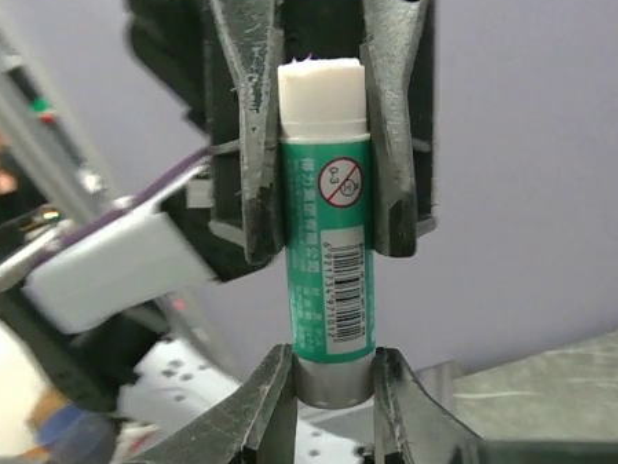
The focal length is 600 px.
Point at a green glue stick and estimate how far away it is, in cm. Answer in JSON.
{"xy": [322, 84], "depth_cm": 11.3}
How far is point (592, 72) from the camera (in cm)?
58.2
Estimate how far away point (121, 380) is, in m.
0.46
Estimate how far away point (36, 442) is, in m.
2.56
